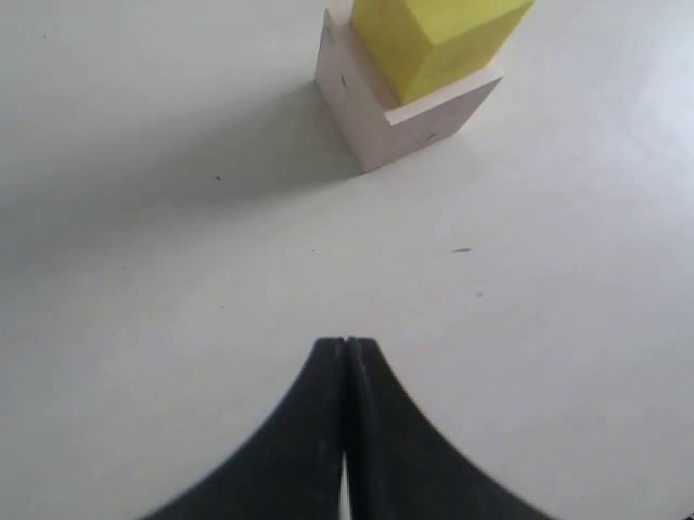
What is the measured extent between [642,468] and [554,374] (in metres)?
0.079

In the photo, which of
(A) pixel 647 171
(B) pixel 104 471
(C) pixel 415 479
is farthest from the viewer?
(A) pixel 647 171

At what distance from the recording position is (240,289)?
13.28 inches

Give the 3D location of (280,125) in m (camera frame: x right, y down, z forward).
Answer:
(-0.045, -0.077, 0.369)

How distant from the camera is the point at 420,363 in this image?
34.2cm

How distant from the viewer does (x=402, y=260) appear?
1.173 ft

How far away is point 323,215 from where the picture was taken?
35.8 cm

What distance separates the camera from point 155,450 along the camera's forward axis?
0.308 metres

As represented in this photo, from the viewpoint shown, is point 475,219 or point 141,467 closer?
point 141,467

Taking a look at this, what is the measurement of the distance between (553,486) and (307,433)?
31.7cm

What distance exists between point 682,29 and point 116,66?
439mm

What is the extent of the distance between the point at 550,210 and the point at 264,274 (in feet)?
0.678

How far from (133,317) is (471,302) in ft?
0.702

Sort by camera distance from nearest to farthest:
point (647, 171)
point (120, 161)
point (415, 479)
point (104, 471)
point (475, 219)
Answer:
point (415, 479) < point (104, 471) < point (120, 161) < point (475, 219) < point (647, 171)

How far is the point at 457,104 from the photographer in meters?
0.317

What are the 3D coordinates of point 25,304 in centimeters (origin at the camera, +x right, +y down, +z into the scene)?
(-18.8, 4.1, 31.8)

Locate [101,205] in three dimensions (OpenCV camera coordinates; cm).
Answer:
(-15.3, -1.9, 33.8)

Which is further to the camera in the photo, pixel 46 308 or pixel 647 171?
pixel 647 171

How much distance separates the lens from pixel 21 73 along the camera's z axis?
35.3 cm

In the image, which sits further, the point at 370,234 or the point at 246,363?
the point at 370,234

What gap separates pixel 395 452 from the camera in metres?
0.074

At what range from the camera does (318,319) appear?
13.37 inches

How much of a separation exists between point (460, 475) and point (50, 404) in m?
0.307
